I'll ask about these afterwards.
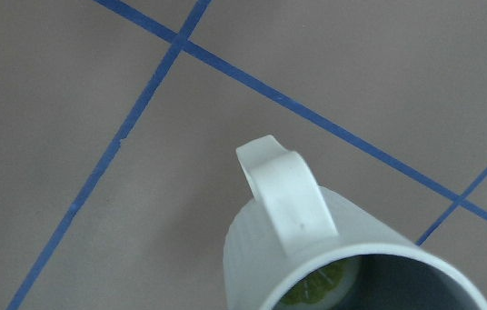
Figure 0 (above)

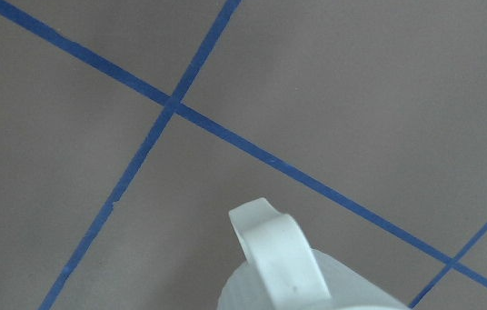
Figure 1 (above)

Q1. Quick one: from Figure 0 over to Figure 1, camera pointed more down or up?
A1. Up.

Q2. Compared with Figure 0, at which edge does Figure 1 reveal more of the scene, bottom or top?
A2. Top.

